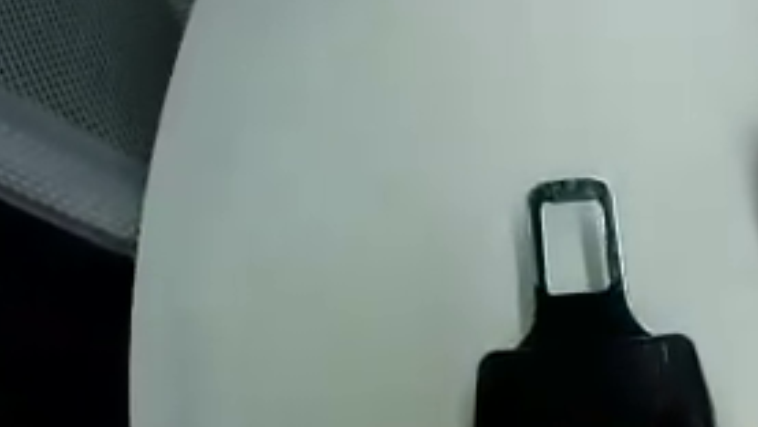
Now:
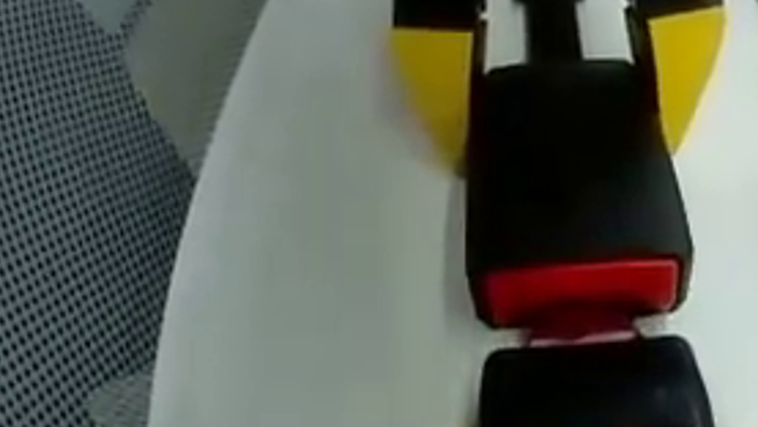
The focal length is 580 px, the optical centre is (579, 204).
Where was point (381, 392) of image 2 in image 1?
out of view
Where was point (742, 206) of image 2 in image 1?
out of view
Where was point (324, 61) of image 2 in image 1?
out of view
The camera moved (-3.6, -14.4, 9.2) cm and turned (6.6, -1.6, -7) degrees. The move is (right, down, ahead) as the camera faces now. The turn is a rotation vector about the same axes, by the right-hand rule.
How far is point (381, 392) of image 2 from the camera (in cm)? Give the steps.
Match in image 1: out of view, so can't triangulate
Estimated depth ≈ 13.8 cm
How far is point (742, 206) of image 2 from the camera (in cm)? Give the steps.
Match in image 1: out of view, so can't triangulate
Estimated depth ≈ 17.4 cm
